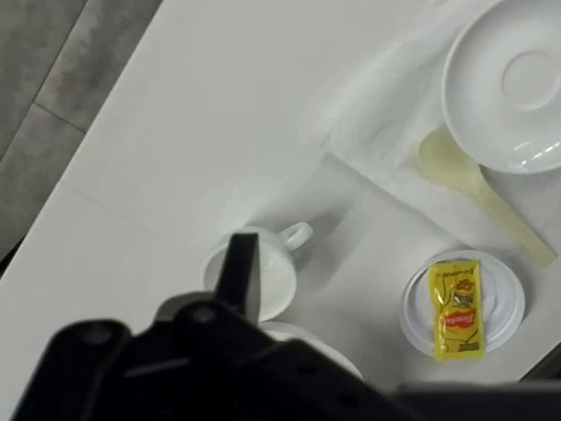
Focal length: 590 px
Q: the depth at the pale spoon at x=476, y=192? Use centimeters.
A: 40.7 cm
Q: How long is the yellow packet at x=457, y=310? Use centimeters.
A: 7.5 cm
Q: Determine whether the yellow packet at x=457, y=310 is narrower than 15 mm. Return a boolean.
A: false
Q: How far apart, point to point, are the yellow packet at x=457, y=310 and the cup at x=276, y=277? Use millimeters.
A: 138 mm
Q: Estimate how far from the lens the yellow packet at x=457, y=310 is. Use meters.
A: 0.439 m
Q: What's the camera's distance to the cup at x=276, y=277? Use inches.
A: 16.3 in
